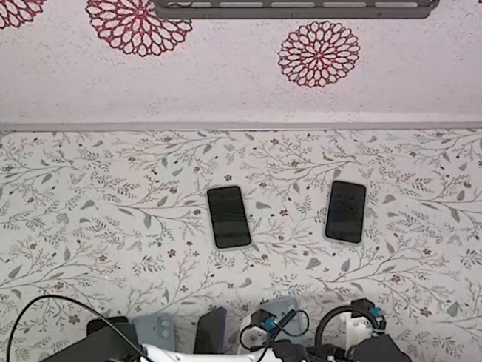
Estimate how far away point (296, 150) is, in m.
1.202
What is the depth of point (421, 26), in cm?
109.2
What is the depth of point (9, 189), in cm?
112.7
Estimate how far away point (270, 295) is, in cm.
98.2
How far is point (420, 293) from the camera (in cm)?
98.4
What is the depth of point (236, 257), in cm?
102.5
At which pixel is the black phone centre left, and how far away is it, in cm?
(229, 222), 106.9 cm
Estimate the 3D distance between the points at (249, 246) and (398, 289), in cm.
27.9
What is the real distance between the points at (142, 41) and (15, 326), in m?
0.742
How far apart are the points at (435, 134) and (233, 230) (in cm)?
52.5
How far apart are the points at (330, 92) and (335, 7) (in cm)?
30.1
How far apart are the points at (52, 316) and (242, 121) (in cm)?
59.9
